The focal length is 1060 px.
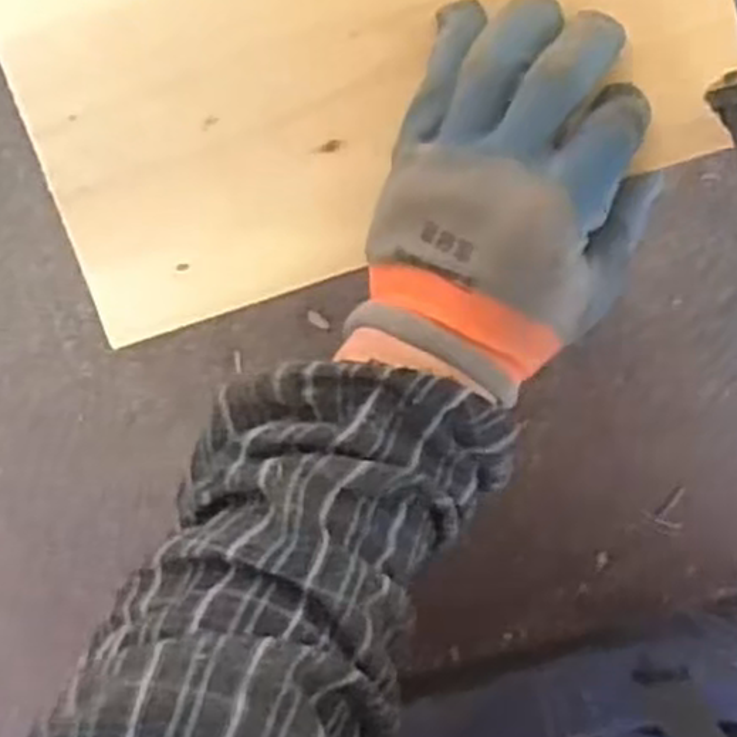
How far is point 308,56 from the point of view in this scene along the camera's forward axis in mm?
444

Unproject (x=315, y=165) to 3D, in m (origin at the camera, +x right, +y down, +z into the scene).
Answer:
(-0.022, -0.088, 0.456)

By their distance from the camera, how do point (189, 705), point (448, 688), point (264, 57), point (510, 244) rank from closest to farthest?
1. point (189, 705)
2. point (510, 244)
3. point (264, 57)
4. point (448, 688)

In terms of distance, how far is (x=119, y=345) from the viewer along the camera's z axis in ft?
1.562

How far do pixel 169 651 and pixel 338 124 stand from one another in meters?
0.233

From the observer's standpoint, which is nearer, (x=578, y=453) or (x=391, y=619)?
(x=391, y=619)

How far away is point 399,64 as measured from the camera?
0.441 metres

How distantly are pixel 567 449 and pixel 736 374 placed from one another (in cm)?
8.8

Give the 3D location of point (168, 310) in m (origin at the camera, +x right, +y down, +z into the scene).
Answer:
(-0.087, -0.026, 0.470)

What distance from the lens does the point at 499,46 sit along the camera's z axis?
1.343 ft

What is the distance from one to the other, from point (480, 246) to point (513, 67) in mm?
72

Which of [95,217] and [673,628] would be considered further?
[673,628]

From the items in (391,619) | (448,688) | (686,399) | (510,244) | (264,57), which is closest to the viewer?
(391,619)

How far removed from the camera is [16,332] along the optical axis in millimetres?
506

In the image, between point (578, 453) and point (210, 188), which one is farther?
point (578, 453)

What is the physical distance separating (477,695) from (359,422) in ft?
0.757

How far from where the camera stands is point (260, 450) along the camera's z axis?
39.0cm

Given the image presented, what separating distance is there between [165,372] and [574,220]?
8.43 inches

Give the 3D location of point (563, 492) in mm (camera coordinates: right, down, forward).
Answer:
(94, 59, 510)

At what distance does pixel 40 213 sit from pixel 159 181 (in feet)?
0.238

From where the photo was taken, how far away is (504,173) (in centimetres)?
39.8

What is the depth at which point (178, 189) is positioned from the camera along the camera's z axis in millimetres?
459

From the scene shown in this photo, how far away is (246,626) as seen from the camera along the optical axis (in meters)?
0.332
